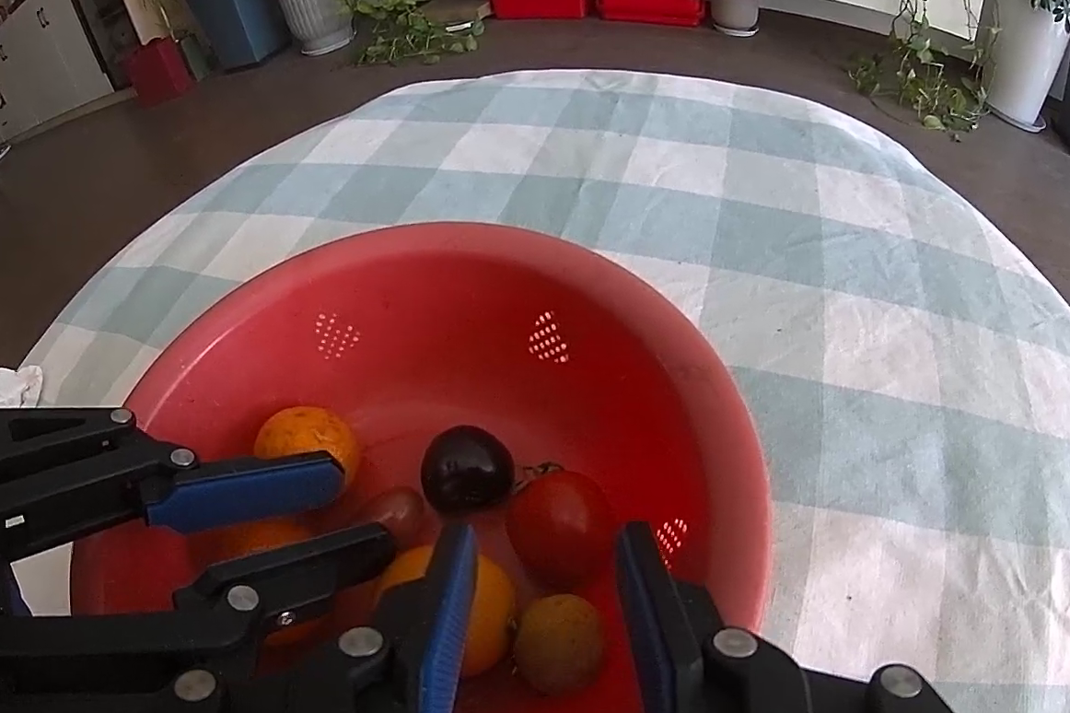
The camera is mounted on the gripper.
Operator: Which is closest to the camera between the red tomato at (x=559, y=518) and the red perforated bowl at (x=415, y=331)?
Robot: The red tomato.
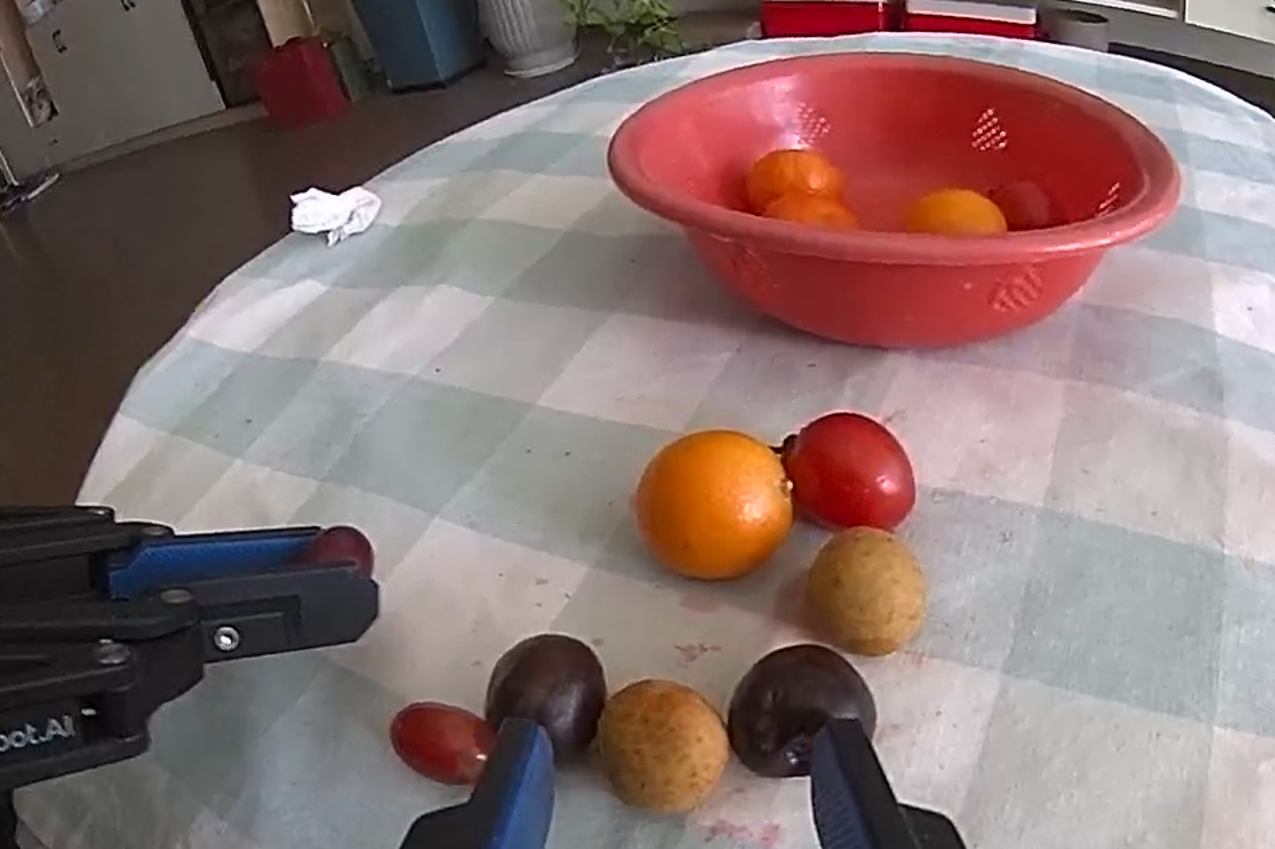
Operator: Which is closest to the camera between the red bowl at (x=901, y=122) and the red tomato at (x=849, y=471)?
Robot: The red tomato.
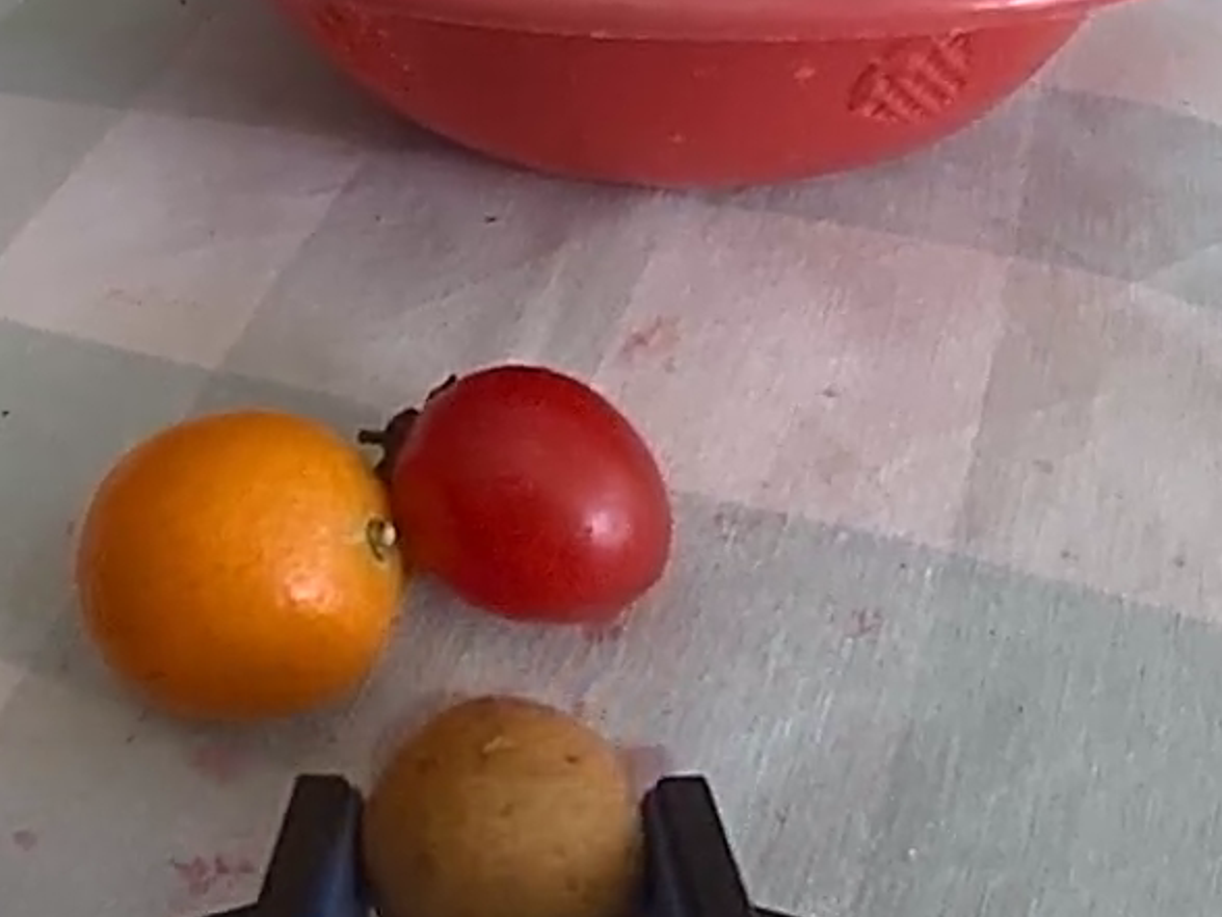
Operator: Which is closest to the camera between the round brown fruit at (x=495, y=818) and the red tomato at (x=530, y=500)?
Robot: The round brown fruit.
